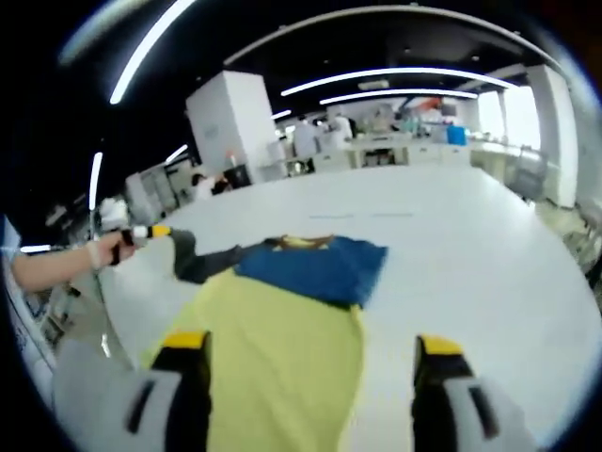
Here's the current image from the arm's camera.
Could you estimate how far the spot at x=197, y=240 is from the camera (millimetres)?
Approximately 664 mm
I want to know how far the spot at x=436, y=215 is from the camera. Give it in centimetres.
Approximately 41.6 cm
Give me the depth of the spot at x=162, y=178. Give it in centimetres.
Approximately 438.1 cm
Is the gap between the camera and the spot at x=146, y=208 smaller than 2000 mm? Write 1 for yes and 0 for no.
0
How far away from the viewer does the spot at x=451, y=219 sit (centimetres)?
Approximately 38.3 cm
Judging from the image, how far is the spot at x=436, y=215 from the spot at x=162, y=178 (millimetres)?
Approximately 6330 mm
